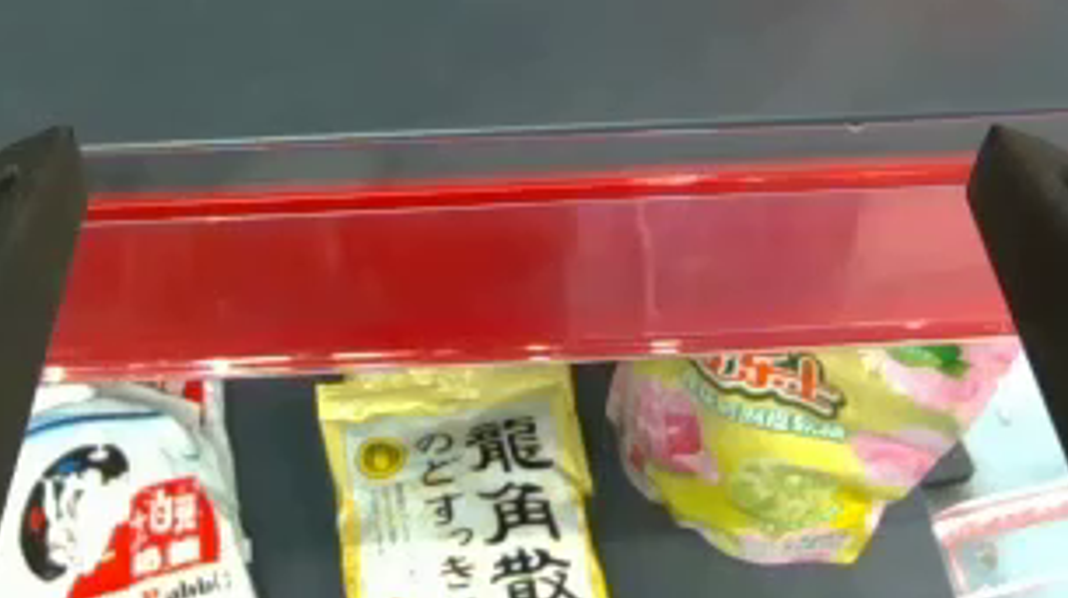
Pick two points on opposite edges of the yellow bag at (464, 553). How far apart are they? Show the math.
Real size ~ 11.7 cm
Edge pixels: (343, 567), (591, 540)
Size in pixels = sqrt((591 - 343)**2 + (567 - 540)**2) = 249 px
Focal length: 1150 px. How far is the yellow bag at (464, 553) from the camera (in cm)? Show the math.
Distance from the camera = focal length * real size / size in pixels = 1150 * 11.7 / 249 = 54.0 cm
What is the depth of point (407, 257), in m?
0.218
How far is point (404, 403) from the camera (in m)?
0.591
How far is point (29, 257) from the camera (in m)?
0.108
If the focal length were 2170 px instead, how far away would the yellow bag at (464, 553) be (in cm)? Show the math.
Distance from the camera = focal length * real size / size in pixels = 2170 * 11.7 / 249 = 102.0 cm
